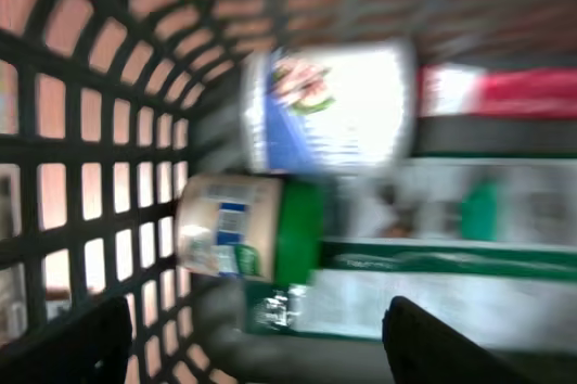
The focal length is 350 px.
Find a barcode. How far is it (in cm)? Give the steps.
Position in the image: (221, 193)
Edge pixels: (205, 192), (251, 195)
Size in the image = √((251 − 205)² + (195 − 192)²) = 46 px
True size ≈ 2.7 cm
Distance = focal length × true size ÷ size in the image = 350 × 2.7 ÷ 46 = 20.5 cm
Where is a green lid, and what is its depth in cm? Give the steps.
Position in the image: (300, 220)
Edge pixels: (293, 284), (305, 183)
Size in the image = √((305 − 293)² + (284 − 183)²) = 102 px
True size ≈ 6.0 cm
Distance = focal length × true size ÷ size in the image = 350 × 6.0 ÷ 102 = 20.6 cm
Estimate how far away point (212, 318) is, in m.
0.275
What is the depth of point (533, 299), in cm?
23.2
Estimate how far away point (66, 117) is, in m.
0.141
